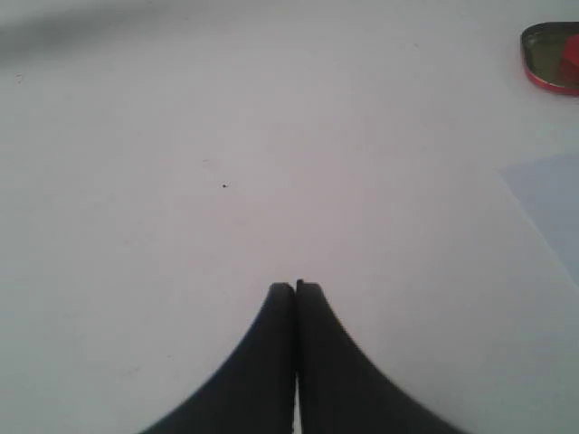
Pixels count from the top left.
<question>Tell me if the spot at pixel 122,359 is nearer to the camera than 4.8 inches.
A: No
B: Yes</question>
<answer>A</answer>
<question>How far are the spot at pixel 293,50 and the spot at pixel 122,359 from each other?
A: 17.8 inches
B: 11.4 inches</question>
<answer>B</answer>
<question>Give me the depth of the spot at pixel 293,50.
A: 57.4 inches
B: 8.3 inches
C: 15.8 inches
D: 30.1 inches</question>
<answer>C</answer>
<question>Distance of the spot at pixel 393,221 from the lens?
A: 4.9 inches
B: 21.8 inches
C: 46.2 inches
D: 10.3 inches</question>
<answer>D</answer>
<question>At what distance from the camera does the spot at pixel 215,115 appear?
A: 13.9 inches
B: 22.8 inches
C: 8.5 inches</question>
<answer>A</answer>
